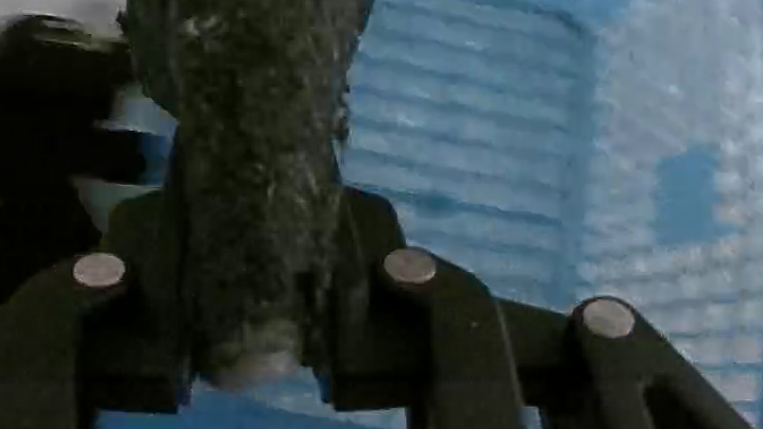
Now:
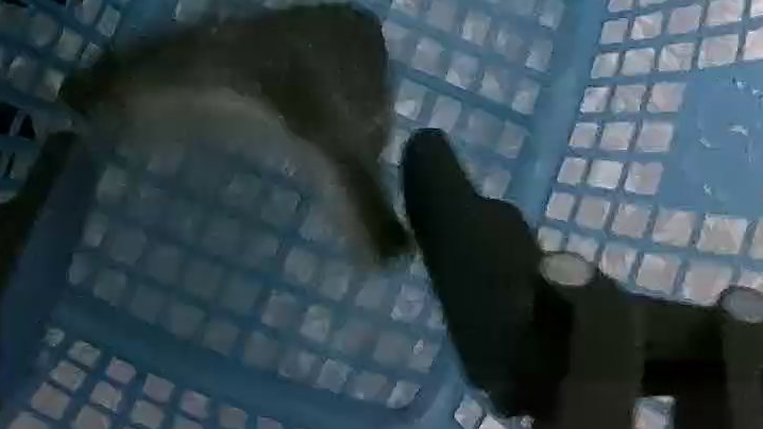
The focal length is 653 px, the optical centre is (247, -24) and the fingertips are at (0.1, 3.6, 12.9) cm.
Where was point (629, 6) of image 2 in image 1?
[609, 124]
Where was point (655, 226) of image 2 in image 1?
[650, 274]
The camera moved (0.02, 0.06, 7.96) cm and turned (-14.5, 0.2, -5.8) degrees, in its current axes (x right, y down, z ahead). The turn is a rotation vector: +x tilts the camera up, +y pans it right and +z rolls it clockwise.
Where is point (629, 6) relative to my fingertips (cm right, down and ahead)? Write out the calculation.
Same point in image 1: (609, 124)
Lens distortion: too large to triangulate
Depth ≈ 18.7 cm
Right of the camera ≈ 12.5 cm
Down from the camera ≈ 1.0 cm
Offset = (right, down, depth) − fingertips = (12.5, 1.0, 18.7) − (0.1, 3.6, 12.9) = (12.4, -2.6, 5.8) cm
Between the fingers? no
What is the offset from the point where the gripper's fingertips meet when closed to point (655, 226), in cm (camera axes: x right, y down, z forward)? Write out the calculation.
Same point in image 1: (650, 274)
Lens distortion: too large to triangulate
Depth ≈ 14.8 cm
Right of the camera ≈ 11.5 cm
Down from the camera ≈ 7.1 cm
Offset = (right, down, depth) − fingertips = (11.5, 7.1, 14.8) − (0.1, 3.6, 12.9) = (11.4, 3.5, 1.9) cm
Between the fingers? no
